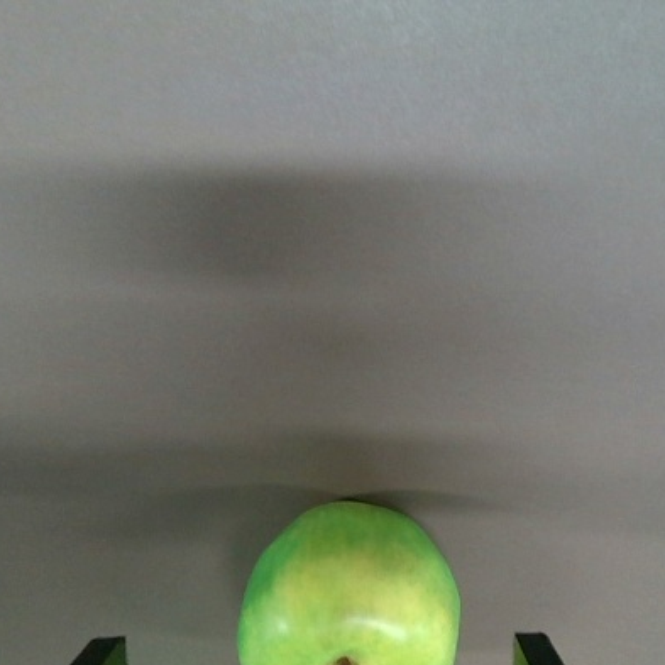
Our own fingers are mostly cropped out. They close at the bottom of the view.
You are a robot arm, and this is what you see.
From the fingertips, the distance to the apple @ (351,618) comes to 0.047 metres.
